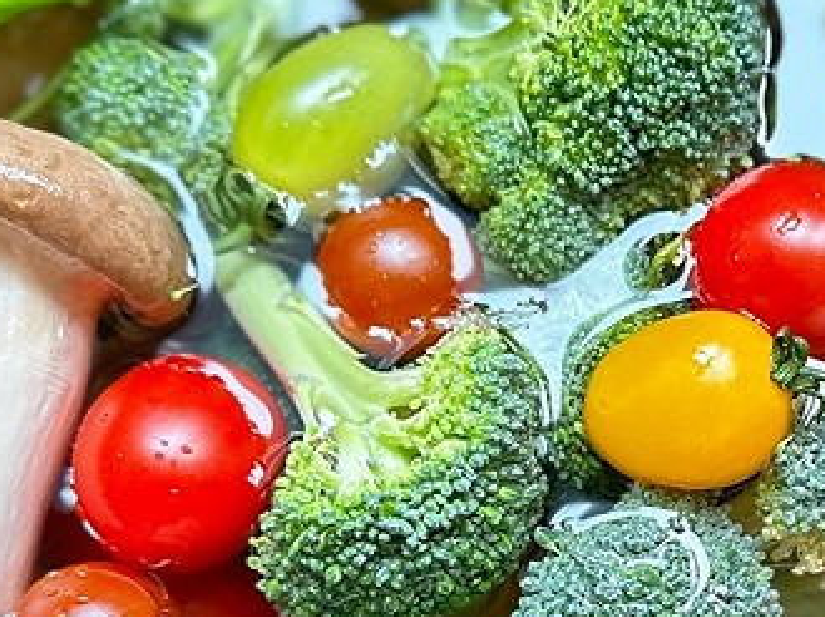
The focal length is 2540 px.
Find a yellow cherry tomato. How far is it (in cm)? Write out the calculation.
Position in the image: (688, 402)
Opposite edges: (585, 425), (776, 379)
Apparent size = √((776 - 585)² + (425 - 379)²) = 196 px
Real size ≈ 2.5 cm
Distance = focal length × real size / apparent size = 2540 × 2.5 / 196 = 32.4 cm
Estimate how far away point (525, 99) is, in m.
0.340
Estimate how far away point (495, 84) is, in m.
0.346
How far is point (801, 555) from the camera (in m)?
0.343
